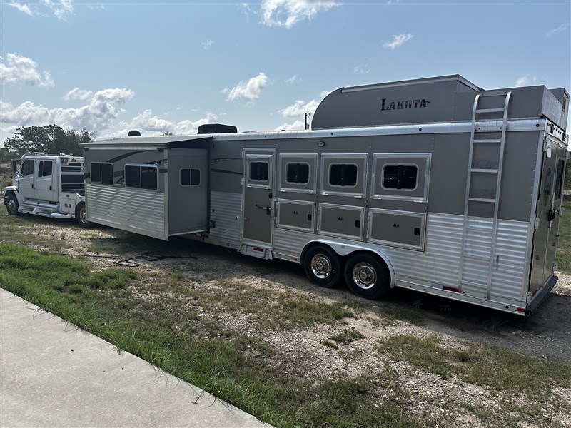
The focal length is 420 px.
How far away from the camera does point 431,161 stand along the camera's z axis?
20.7ft

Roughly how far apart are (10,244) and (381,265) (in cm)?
828

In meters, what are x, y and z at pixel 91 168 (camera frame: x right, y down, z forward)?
(-5.29, -1.24, 11.45)

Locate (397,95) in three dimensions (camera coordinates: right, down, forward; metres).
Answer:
(1.81, -1.92, 6.81)

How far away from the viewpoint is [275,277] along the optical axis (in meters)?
8.25

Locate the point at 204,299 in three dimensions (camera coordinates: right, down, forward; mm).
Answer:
(-1281, 1360, 6637)

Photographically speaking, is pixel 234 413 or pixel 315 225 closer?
pixel 234 413

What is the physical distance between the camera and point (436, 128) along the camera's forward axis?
6.23 m

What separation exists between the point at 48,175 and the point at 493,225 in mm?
13659

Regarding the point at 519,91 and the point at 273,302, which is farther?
the point at 273,302

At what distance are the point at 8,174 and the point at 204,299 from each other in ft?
145

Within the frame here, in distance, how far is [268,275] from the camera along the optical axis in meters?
8.37

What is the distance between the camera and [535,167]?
546 cm

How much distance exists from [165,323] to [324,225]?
10.8 ft

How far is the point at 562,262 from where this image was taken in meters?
9.94

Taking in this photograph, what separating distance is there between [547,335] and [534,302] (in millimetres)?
478

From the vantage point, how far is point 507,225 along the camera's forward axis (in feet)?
18.6

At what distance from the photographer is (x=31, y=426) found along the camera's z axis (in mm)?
3162

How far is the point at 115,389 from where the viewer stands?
3697 millimetres

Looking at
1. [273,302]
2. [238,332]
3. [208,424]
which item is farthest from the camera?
[273,302]

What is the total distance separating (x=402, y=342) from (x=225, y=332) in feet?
7.38

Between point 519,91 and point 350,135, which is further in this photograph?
point 350,135

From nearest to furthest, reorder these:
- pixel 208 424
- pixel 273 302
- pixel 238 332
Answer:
pixel 208 424 < pixel 238 332 < pixel 273 302
